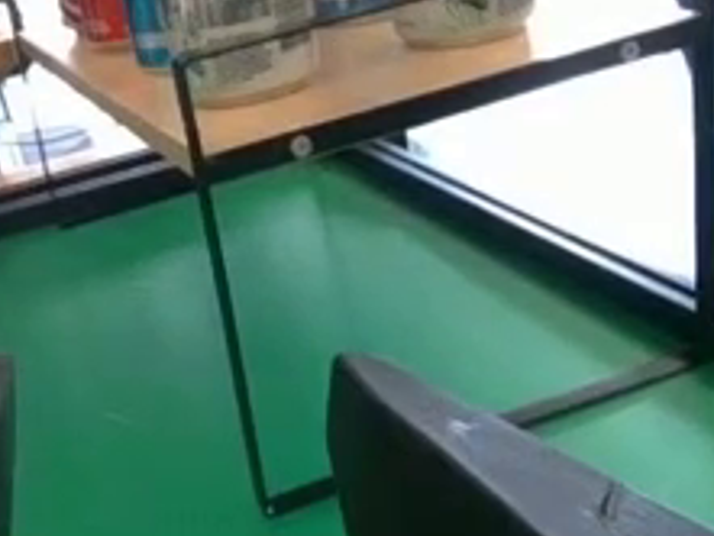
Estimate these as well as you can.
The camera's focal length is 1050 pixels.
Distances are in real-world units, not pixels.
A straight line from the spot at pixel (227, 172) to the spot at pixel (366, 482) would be 27.0 cm long.
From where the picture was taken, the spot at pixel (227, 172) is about 35.9 cm away.
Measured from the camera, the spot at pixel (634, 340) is 52.4 cm away.
